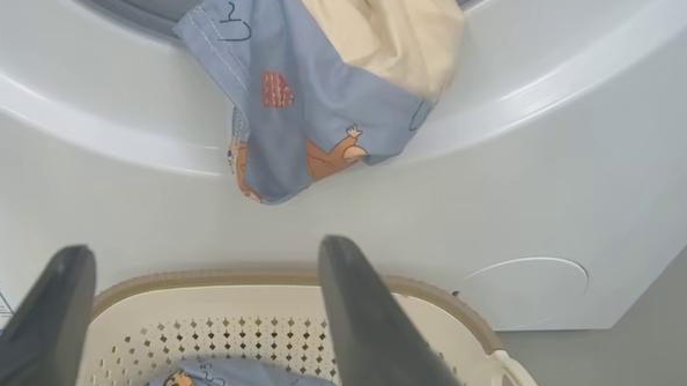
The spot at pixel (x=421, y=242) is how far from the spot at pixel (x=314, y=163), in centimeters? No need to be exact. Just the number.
15

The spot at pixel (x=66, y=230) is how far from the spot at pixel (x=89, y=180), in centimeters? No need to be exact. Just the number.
6

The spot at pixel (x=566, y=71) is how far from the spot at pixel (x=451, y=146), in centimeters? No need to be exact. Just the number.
7

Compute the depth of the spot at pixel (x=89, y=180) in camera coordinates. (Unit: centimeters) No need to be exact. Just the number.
32

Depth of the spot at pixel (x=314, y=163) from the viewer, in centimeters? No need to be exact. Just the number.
28

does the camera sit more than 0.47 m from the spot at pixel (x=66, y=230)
No

